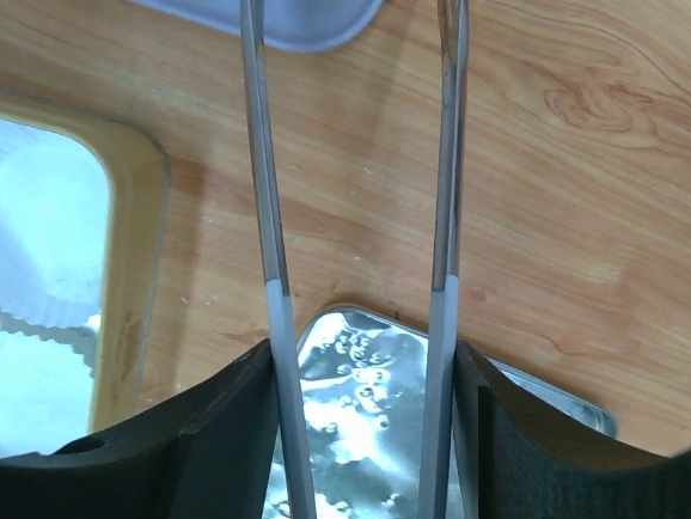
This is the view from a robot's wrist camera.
| forward reach from the fingertips to the paper liner near (x=8, y=184) (millimeters) | 82 |
| depth at the lilac tray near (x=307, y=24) (millimeters) | 205 |
| sideways move to the lilac tray (millimeters) | 26 left |
| the paper liner near (x=8, y=184) sideways correction (millimeters) | 147 left |
